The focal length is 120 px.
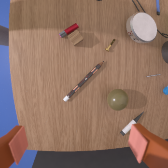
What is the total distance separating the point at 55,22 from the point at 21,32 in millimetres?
94

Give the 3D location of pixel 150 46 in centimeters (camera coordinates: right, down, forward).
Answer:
(19.6, -11.3, 32.0)

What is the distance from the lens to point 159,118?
1.220 ft

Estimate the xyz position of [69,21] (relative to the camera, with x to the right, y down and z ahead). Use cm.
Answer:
(-3.5, -15.9, 29.1)

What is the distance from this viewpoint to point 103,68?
1.056 ft

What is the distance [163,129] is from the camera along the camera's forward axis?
385 millimetres

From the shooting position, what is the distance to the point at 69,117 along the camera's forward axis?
34.2 centimetres

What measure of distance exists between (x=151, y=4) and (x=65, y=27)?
0.275 m

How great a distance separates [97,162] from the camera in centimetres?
45.9

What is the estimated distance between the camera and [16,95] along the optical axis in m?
0.316

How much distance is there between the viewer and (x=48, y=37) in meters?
0.294

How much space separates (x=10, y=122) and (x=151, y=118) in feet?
4.110

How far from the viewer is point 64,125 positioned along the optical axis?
0.345 metres

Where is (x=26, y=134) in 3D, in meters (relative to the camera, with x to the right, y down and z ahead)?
(-0.180, 0.157, 0.342)

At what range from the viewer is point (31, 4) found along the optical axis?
270 mm
